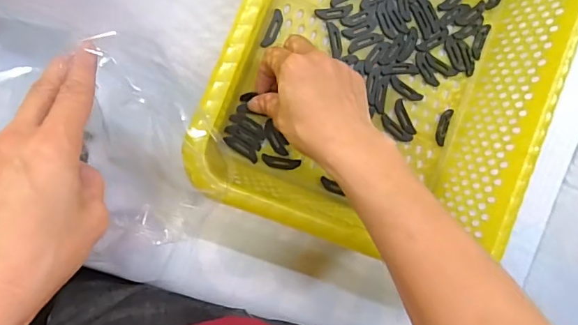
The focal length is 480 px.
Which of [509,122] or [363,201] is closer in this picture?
[363,201]

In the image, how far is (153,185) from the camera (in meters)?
0.409

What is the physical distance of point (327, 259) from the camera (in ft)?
1.476

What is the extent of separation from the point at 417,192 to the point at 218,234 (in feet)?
0.631

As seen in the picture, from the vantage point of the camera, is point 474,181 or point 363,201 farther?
point 474,181

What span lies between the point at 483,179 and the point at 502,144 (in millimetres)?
33

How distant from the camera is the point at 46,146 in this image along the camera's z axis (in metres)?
0.219

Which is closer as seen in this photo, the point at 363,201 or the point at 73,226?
the point at 73,226

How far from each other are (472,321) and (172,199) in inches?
9.85

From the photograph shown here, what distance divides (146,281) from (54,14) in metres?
0.239

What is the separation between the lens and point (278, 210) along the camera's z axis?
0.344m

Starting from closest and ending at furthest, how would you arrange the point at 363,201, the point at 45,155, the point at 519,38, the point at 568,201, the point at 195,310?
the point at 45,155, the point at 363,201, the point at 195,310, the point at 519,38, the point at 568,201

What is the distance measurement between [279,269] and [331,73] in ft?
0.619

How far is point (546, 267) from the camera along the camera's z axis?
498 mm

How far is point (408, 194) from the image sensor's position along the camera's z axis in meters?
0.303

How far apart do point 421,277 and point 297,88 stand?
14.7 centimetres

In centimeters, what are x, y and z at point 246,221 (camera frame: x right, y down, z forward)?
(-3.8, 5.1, 43.1)

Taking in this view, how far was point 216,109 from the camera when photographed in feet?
1.092

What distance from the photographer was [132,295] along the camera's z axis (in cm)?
40.5

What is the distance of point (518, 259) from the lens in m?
0.502

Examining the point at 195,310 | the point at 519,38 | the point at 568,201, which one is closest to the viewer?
the point at 195,310

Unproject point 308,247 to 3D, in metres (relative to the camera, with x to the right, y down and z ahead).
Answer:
(0.017, 0.076, 0.445)

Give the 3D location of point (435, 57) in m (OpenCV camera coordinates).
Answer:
(0.137, -0.100, 0.451)
